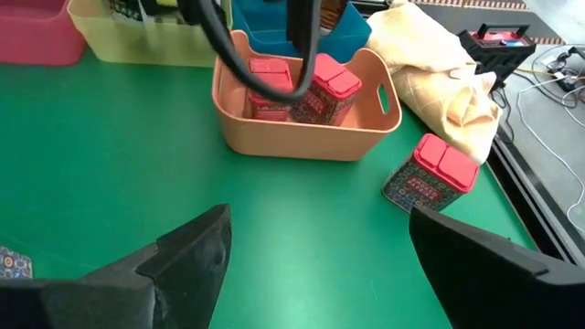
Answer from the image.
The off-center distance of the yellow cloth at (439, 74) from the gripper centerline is 20.0 centimetres to the right.
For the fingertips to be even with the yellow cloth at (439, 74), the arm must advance 36.1 centimetres.
